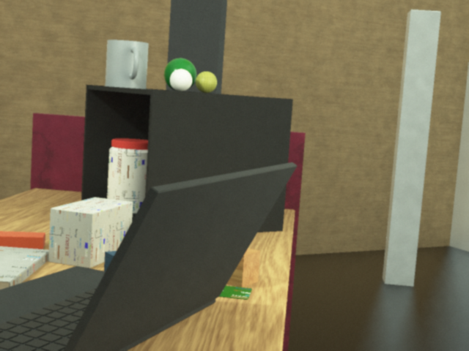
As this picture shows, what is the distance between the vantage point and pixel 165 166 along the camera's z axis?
123.2 cm

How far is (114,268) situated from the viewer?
566 millimetres

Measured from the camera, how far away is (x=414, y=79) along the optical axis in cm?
364.5

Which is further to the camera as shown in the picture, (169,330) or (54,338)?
(169,330)

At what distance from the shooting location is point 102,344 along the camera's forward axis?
639mm

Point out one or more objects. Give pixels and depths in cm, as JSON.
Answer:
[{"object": "laptop", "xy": [147, 268], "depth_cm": 62.0}, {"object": "ball", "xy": [181, 80], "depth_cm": 136.9}]

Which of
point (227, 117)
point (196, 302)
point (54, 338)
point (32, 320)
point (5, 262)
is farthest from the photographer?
point (227, 117)

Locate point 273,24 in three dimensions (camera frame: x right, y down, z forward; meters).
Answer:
(0.221, -0.855, 4.041)

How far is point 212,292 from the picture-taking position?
850 mm

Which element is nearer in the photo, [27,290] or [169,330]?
[169,330]

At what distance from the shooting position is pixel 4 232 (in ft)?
3.639

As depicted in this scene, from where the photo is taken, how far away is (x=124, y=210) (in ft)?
3.595

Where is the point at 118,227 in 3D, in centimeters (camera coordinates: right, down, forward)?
(-17.6, 7.9, 108.2)

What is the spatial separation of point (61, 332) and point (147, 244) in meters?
0.184

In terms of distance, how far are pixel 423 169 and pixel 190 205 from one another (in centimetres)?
323.5

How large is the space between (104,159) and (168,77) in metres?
0.223

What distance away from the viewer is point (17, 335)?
69.2cm

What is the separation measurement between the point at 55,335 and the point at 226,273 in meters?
0.230
